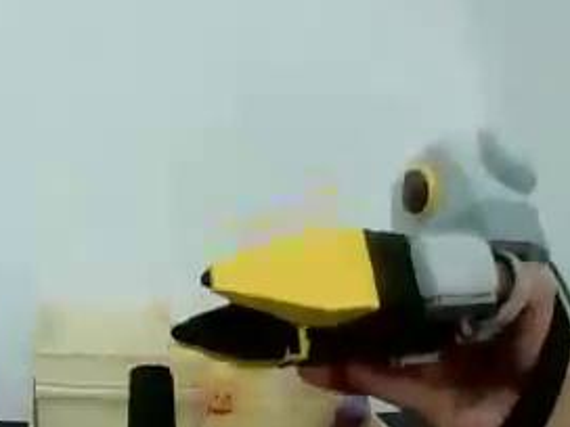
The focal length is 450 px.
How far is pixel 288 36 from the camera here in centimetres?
61.3

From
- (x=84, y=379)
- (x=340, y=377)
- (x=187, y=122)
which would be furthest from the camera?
(x=187, y=122)

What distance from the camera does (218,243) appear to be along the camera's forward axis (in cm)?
54.6

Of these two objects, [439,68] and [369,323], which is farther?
[439,68]

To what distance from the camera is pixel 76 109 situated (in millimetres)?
476

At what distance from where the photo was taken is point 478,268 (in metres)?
0.144

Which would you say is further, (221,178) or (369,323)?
(221,178)

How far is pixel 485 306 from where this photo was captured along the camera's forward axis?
0.141m

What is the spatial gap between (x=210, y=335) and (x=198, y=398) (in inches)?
6.70

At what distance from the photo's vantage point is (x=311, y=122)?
0.617 m

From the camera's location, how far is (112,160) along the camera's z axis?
49.1cm

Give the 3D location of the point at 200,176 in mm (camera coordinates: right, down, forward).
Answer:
(-102, -46, 539)

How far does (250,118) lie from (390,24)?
1.119ft

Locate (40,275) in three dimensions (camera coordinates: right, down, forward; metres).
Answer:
(-0.274, 0.065, 0.444)

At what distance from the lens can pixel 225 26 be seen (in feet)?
1.871

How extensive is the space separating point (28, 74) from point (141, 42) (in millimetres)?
146

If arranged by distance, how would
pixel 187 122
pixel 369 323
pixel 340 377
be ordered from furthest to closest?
pixel 187 122 → pixel 340 377 → pixel 369 323

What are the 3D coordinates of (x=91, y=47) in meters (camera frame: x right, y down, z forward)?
(-0.222, -0.216, 0.488)

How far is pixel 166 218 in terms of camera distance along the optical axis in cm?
51.7

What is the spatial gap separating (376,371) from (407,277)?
0.243 ft

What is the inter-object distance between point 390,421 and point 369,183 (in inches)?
14.14

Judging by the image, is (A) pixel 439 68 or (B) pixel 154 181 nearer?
(B) pixel 154 181
